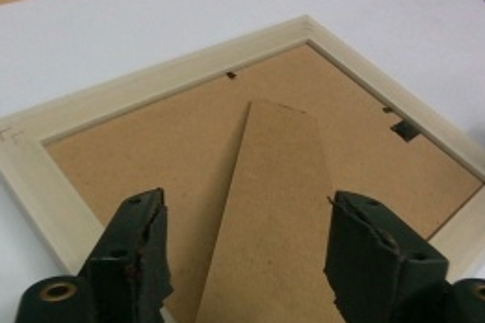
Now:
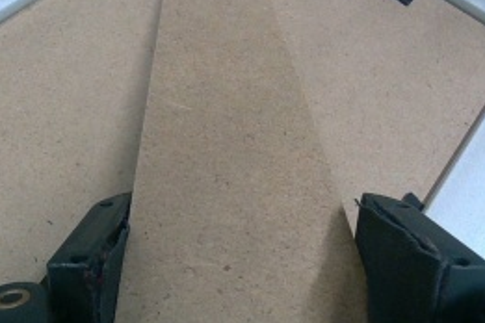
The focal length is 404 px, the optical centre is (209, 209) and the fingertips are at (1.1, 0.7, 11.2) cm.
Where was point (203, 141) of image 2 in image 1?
[264, 197]
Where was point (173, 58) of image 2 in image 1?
[252, 148]
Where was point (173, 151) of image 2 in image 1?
[246, 200]
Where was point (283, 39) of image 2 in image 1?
[322, 147]
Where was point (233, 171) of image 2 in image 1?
[279, 215]
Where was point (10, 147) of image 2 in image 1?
[144, 176]
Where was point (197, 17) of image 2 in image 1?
[269, 125]
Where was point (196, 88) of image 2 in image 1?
[263, 167]
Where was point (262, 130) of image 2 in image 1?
[301, 196]
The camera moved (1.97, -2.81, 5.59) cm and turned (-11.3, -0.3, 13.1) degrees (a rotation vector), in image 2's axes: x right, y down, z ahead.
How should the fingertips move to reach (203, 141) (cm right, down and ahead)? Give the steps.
In image 1: (264, 197)
Lens distortion: small
Without the rotation = (264, 197) rotated by (11.3, 0.3, -13.1) degrees = (254, 103)
Parallax in x = 254 - 203 = 51 px
Pixels from centre = 254 - 209 = 45 px
Depth = (focal length * move right - pixels from centre * move ahead) / parallax = (404 * 1.97 - 45 * 5.59) / 51 = (795.88 - 251.55) / 51 = 544.33 / 51 = 10.7 cm
Right of the camera = (x - centre x) * depth / focal length = (203 - 209) * 10.7 / 404 = -0.2 cm
Down from the camera = (y - centre y) * depth / focal length = (141 - 209) * 10.7 / 404 = -1.8 cm
Offset = (right, down, depth) - fingertips = (-0.2, -1.8, 10.7) - (1.1, 0.7, 11.2) = (-1.3, -2.5, -0.5) cm
Between the fingers? no
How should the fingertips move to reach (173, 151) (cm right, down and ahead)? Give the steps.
In image 1: (246, 200)
Lens distortion: small
Without the rotation = (246, 200) rotated by (11.3, 0.3, -13.1) degrees = (237, 111)
Parallax in x = 237 - 173 = 64 px
Pixels from centre = 237 - 209 = 28 px
Depth = (focal length * move right - pixels from centre * move ahead) / parallax = (404 * 1.97 - 28 * 5.59) / 64 = (795.88 - 156.52) / 64 = 639.36 / 64 = 10.0 cm
Right of the camera = (x - centre x) * depth / focal length = (173 - 209) * 10.0 / 404 = -0.9 cm
Down from the camera = (y - centre y) * depth / focal length = (151 - 209) * 10.0 / 404 = -1.4 cm
Offset = (right, down, depth) - fingertips = (-0.9, -1.4, 10.0) - (1.1, 0.7, 11.2) = (-2.0, -2.1, -1.2) cm
Between the fingers? no
